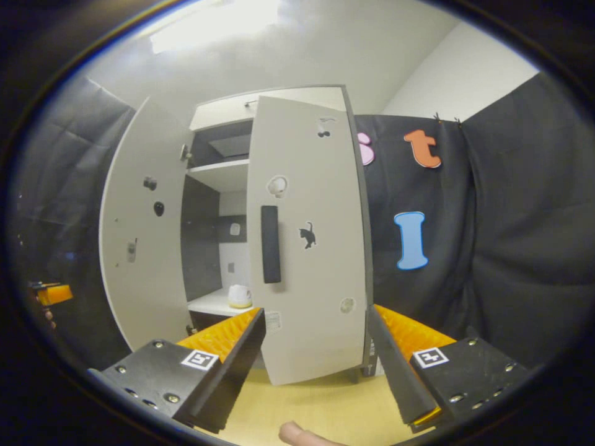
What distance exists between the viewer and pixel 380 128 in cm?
98.7

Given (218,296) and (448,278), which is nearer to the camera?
(218,296)

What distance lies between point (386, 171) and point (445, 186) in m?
0.37

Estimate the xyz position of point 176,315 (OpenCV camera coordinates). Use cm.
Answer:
(-33.9, 28.0, 41.4)

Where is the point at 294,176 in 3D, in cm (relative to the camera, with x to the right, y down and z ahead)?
(-0.9, -11.4, 42.4)

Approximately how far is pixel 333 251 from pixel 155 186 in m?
0.47

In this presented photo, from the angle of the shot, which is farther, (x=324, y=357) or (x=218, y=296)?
(x=218, y=296)

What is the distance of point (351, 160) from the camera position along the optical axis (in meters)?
0.48

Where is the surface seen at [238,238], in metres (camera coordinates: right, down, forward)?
(-0.242, 0.072, 0.792)

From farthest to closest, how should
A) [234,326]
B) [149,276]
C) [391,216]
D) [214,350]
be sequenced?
[391,216], [149,276], [234,326], [214,350]

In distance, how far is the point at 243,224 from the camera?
0.80 m

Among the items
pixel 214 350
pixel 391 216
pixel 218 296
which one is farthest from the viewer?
pixel 391 216

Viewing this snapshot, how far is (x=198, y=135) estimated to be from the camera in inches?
23.04

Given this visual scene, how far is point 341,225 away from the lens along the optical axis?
1.460ft

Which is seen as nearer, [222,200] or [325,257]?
[325,257]

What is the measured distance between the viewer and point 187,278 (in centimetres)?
53.8

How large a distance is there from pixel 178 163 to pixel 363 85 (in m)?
2.13

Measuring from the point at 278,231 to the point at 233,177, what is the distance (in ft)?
1.25

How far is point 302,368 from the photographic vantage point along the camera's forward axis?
36.2 centimetres

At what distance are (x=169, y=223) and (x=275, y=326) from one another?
1.303 ft

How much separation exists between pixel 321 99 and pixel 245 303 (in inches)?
30.41

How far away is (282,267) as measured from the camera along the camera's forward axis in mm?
389

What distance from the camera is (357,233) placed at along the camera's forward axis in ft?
1.49
